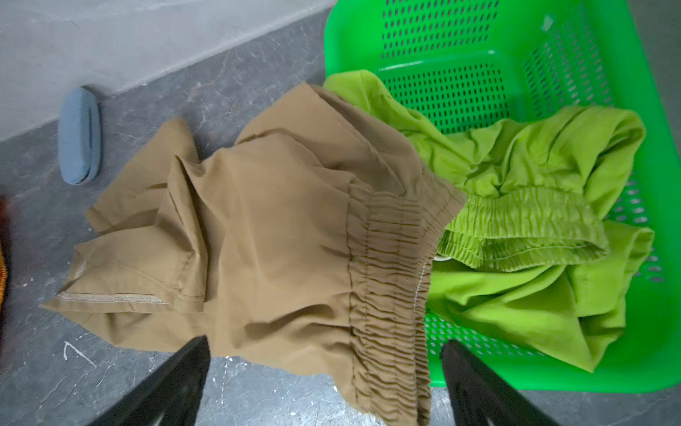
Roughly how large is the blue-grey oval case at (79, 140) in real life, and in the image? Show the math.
Physical span ≈ 15.9 cm
Edge pixels: (79, 87), (79, 184)
Apparent span = 184 − 87 = 97 px
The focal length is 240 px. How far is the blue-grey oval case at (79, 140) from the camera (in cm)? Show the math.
Depth = focal length × physical span ÷ apparent span = 240 × 15.9 ÷ 97 = 39.3 cm
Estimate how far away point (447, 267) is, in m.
0.237
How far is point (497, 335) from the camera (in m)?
0.205
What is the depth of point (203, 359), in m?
0.090
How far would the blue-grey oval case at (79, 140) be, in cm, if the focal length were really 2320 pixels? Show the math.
Depth = focal length × physical span ÷ apparent span = 2320 × 15.9 ÷ 97 = 380.3 cm
